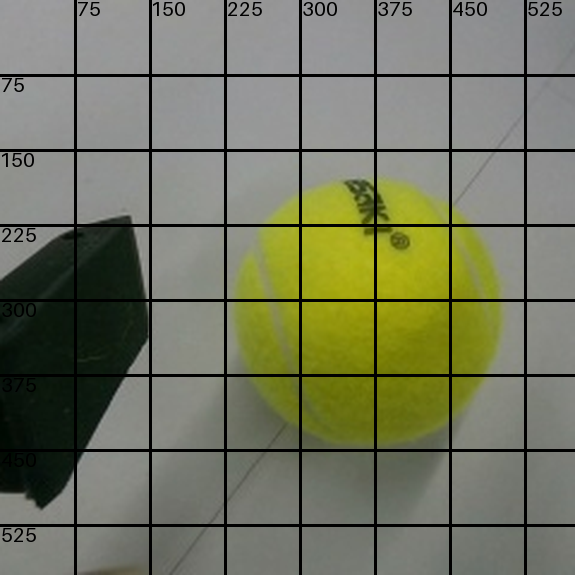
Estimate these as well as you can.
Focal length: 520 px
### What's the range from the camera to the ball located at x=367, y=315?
Around 3.9 in

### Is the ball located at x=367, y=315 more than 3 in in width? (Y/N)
N

